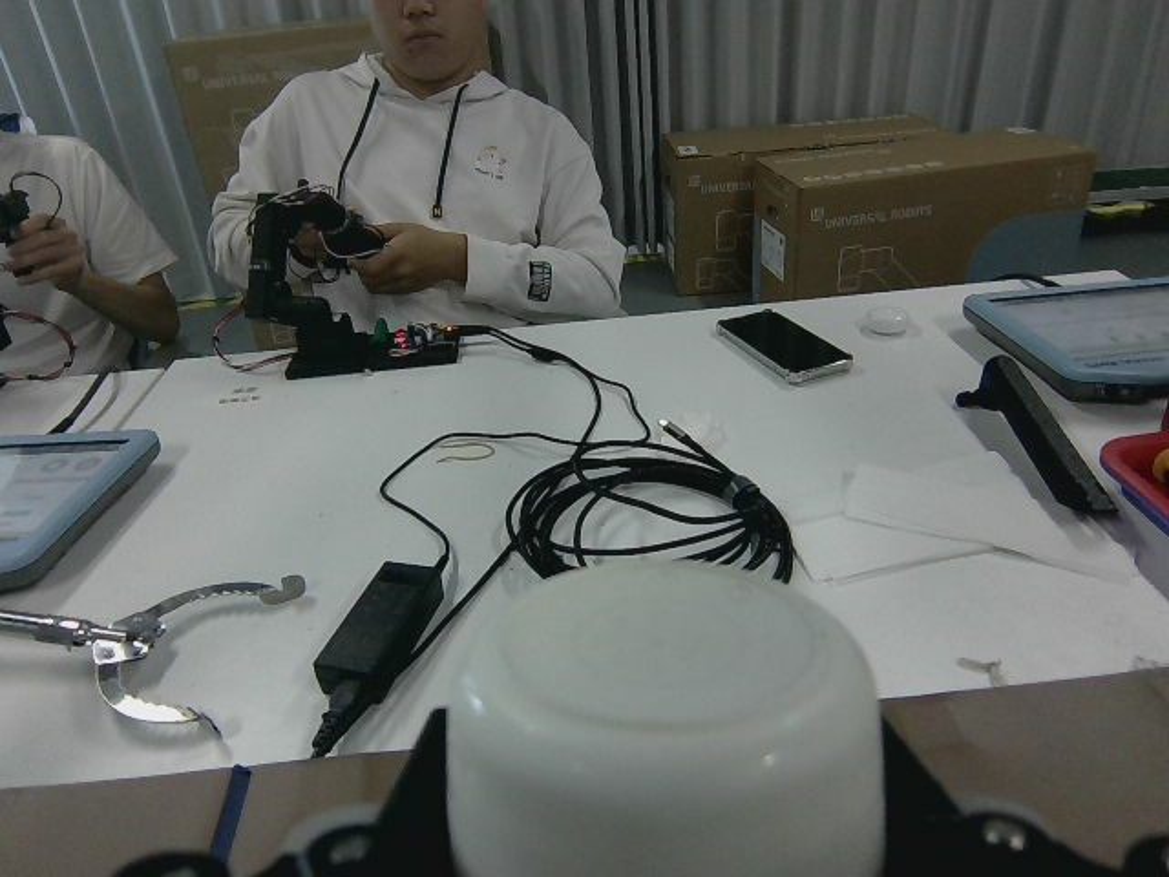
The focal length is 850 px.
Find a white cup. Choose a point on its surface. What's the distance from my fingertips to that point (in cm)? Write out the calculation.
Where the fingertips would meet: at (650, 744), depth ≈ 16.0 cm
White cup: at (667, 720), depth ≈ 10.6 cm
Forward = object depth − fingertip depth = 10.6 − 16.0 = -5.4 cm
Right of the fingertips ≈ -0.2 cm
Down from the fingertips ≈ -2.2 cm
Distance = √(forward² + right² + down²) = √((-5.4)² + (-0.2)² + (-2.2)²) = 5.8 cm
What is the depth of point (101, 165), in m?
1.308
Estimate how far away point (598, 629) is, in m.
0.124
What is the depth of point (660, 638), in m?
0.122
